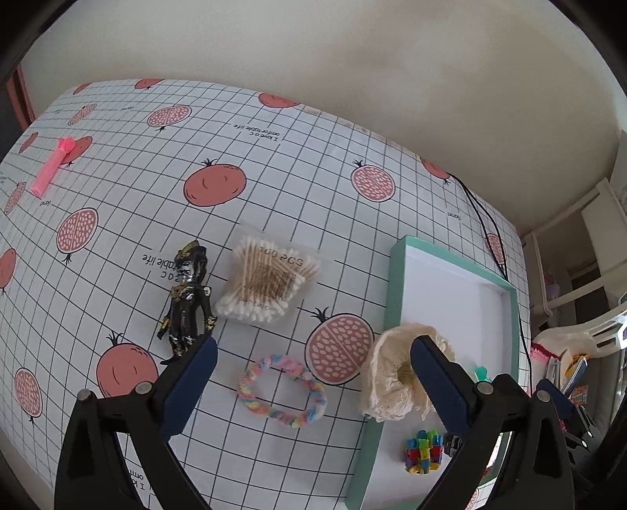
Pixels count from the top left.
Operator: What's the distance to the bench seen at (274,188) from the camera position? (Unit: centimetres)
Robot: 26cm
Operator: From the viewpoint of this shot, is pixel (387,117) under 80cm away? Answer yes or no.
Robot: yes
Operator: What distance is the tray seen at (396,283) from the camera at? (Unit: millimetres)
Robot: 231mm
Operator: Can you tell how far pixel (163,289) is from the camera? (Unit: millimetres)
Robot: 189mm
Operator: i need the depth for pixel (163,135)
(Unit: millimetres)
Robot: 248mm
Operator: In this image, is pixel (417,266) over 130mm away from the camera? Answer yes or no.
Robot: yes
